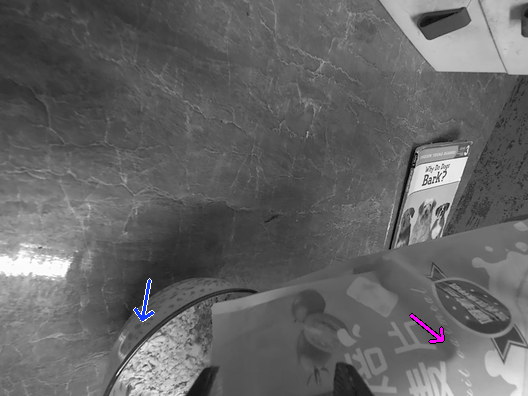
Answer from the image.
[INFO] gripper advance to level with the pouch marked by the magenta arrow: 29 millimeters
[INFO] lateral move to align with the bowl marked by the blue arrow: left 73 millimeters
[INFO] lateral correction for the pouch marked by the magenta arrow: right 76 millimeters
